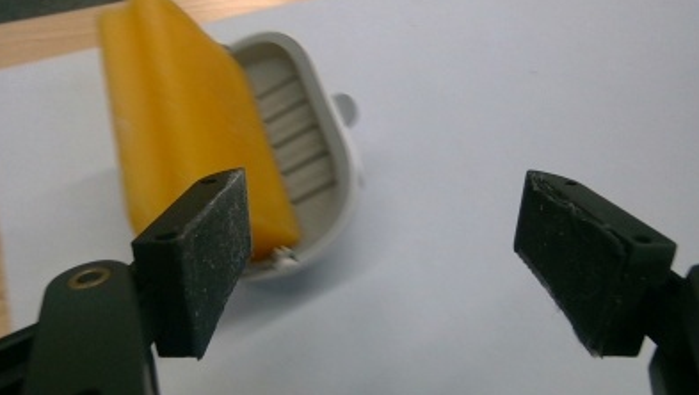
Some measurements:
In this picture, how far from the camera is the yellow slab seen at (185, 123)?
Looking through the camera, the yellow slab seen at (185, 123) is about 144 mm away.
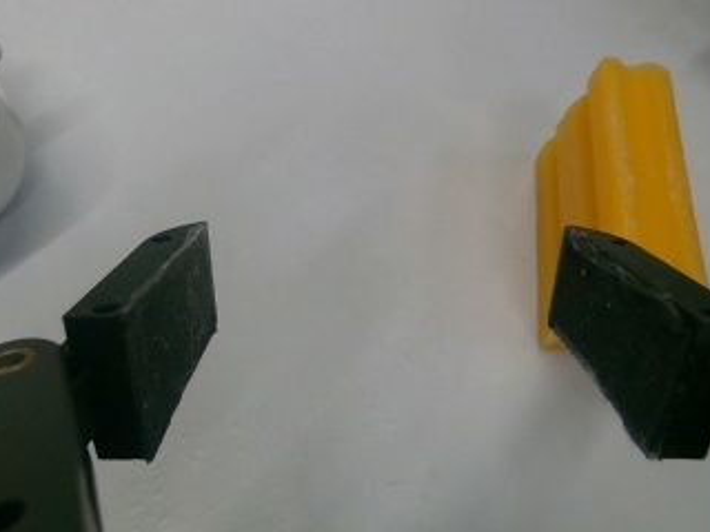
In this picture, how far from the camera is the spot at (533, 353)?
Looking through the camera, the spot at (533, 353) is about 216 mm away.
